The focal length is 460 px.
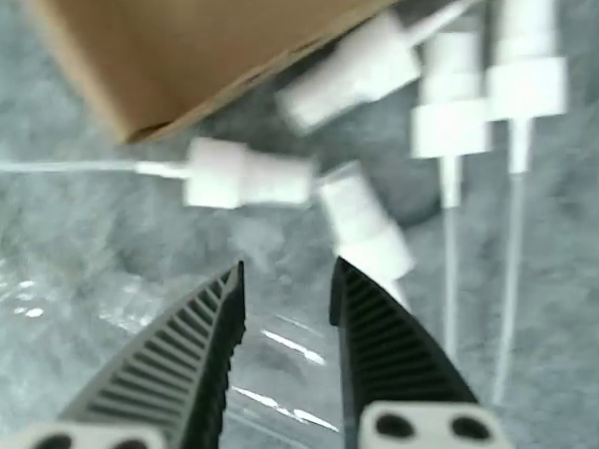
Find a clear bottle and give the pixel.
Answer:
(273, 351)

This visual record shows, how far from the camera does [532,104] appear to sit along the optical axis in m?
0.134

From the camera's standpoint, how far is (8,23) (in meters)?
0.139

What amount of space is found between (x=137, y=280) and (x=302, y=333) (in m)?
0.064

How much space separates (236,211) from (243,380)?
0.234 feet

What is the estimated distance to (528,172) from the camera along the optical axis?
0.483 ft

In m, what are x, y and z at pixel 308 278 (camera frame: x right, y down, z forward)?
(0.003, 0.019, 0.164)

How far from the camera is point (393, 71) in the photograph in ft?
0.420

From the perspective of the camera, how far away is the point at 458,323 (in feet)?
0.552

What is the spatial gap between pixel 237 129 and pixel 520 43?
0.275 ft

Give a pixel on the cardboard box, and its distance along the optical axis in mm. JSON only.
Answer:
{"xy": [203, 45], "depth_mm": 137}

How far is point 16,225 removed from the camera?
16.0 centimetres

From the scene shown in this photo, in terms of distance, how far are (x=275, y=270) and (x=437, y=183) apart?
0.206 ft

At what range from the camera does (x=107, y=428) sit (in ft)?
0.239

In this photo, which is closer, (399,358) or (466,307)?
(399,358)

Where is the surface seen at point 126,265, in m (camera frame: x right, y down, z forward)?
(-0.063, 0.015, 0.164)

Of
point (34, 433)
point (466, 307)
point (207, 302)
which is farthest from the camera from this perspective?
point (466, 307)

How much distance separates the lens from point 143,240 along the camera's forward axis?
16.1 cm

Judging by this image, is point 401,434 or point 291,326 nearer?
point 401,434
